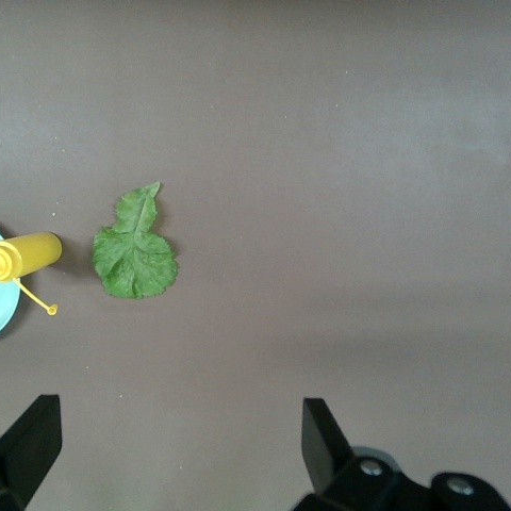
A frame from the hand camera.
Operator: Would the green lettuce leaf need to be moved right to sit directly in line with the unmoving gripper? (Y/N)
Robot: Y.
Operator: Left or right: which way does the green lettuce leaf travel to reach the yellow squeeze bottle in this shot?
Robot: Left.
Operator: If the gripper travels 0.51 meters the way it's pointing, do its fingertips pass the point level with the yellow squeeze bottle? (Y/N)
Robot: Y.
